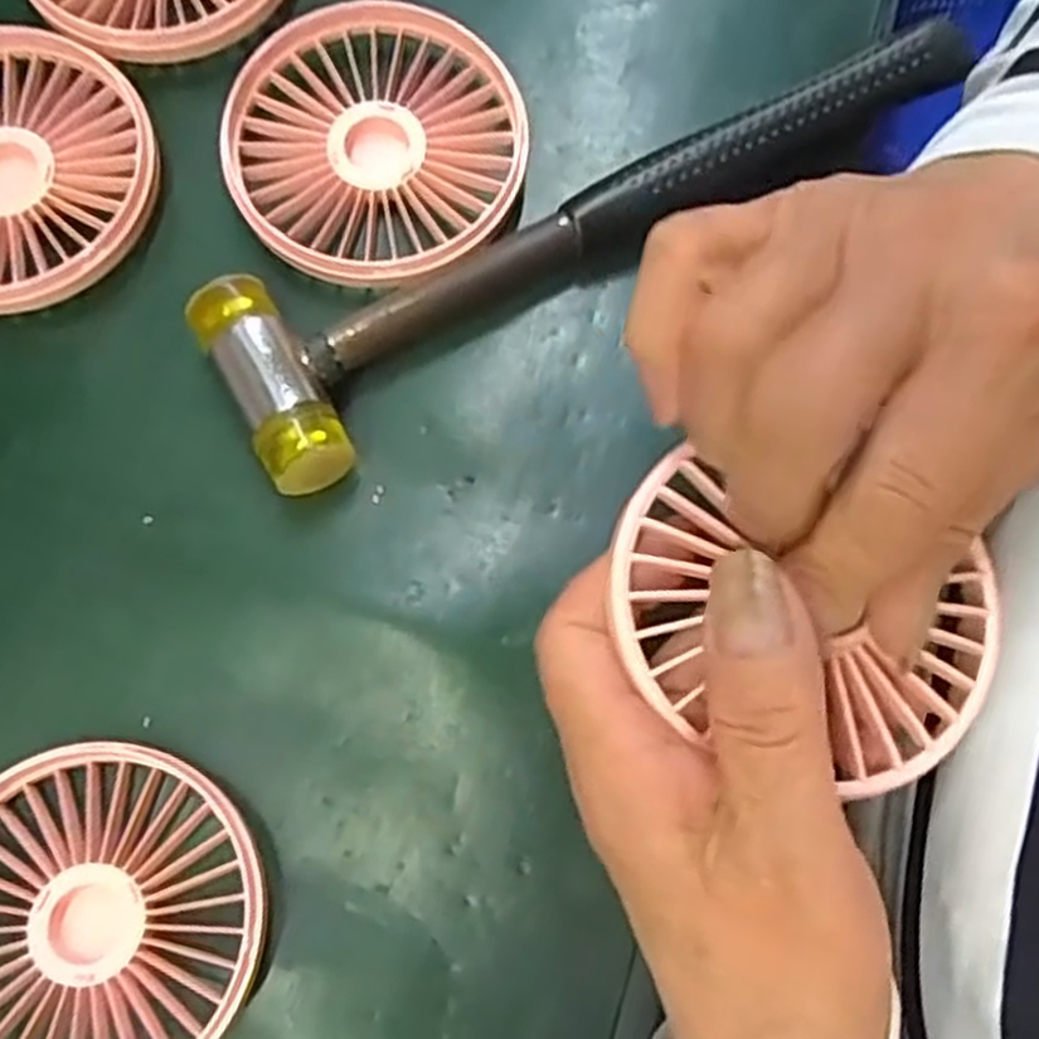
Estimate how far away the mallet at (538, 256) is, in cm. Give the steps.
Edge pixels: (199, 345), (970, 60)
Physical span ≈ 24.1 cm
Apparent span = √((970 - 199)² + (345 - 60)²) = 822 px
Focal length ≈ 970 px
Depth = focal length · physical span / apparent span = 970 · 24.1 / 822 = 28.4 cm
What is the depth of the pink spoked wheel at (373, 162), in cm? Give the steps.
Edge pixels: (219, 144), (529, 144)
Physical span ≈ 9.3 cm
Apparent span = 529 - 219 = 310 px
Depth = focal length · physical span / apparent span = 970 · 9.3 / 310 = 29.1 cm
